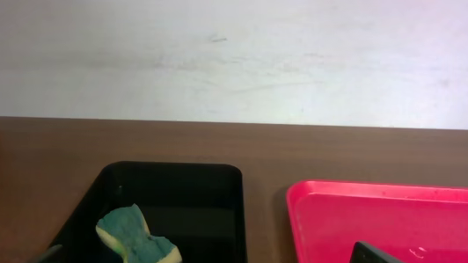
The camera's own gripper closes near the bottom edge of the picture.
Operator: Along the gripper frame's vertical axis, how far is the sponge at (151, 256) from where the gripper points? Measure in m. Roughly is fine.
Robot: 0.13 m down
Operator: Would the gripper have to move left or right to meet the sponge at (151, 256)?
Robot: left
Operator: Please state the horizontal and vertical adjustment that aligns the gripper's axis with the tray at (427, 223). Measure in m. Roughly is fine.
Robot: 0.27 m right / 0.15 m down
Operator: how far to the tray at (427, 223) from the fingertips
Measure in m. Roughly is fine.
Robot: 0.37 m
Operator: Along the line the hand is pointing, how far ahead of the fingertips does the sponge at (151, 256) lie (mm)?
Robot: 132 mm
